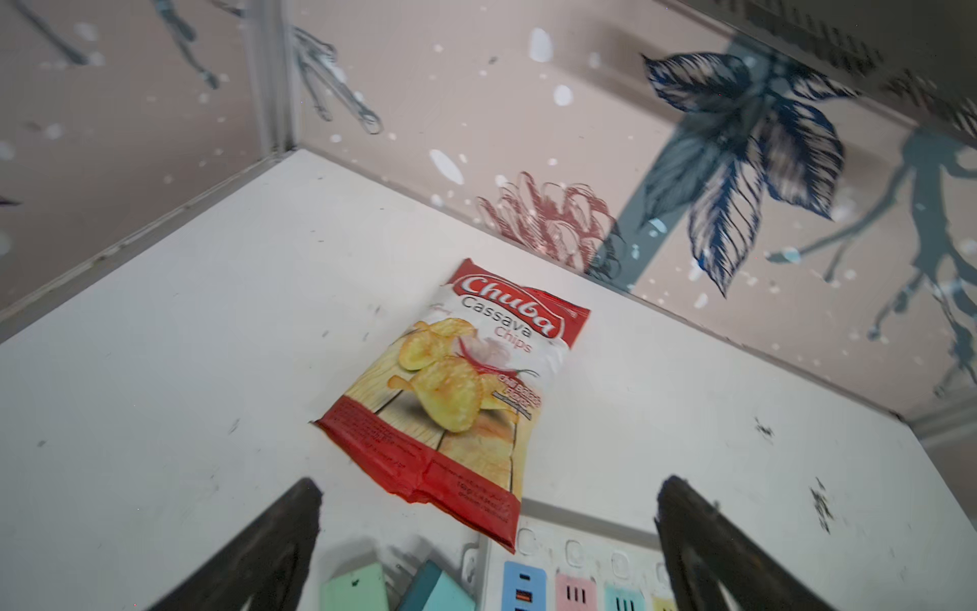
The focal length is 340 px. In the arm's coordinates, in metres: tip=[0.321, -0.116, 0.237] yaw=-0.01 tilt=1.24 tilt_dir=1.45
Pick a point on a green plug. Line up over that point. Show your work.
Green plug: pixel (354, 589)
Spot straight below the gripper: (385, 586)
Gap right in the image ~ -0.019 m
Gap up in the image ~ -0.001 m
Image right, in the arm's axes = (cos(yaw), sin(yaw)) = (cos(-0.01), sin(-0.01)) = (1.000, -0.010)
Image up, in the arm's axes = (-sin(yaw), cos(yaw)) = (0.010, 1.000)
Move = gap right * image right + gap up * image up = -0.019 * (1.000, -0.010) + (-0.001) * (0.010, 1.000) = (-0.019, -0.001) m
Target = tip + move = (0.321, -0.116) + (-0.019, -0.001) = (0.302, -0.117) m
Distance to move = sqrt((-0.019)**2 + (-0.001)**2) = 0.019 m
Lined up to begin with (within 0.02 m)? 0.019 < 0.02, so yes
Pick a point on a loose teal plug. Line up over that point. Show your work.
Loose teal plug: pixel (438, 586)
Spot straight below the gripper: (385, 586)
Gap right in the image ~ 0.037 m
Gap up in the image ~ 0.001 m
Image right, in the arm's axes = (cos(yaw), sin(yaw)) = (cos(-0.01), sin(-0.01)) = (1.000, -0.010)
Image up, in the arm's axes = (-sin(yaw), cos(yaw)) = (0.010, 1.000)
Move = gap right * image right + gap up * image up = 0.037 * (1.000, -0.010) + 0.001 * (0.010, 1.000) = (0.037, 0.001) m
Target = tip + move = (0.321, -0.116) + (0.037, 0.001) = (0.358, -0.115) m
Distance to move = sqrt(0.037**2 + 0.001**2) = 0.037 m
Lined up to begin with (within 0.02 m)? 0.037 >= 0.02, so no
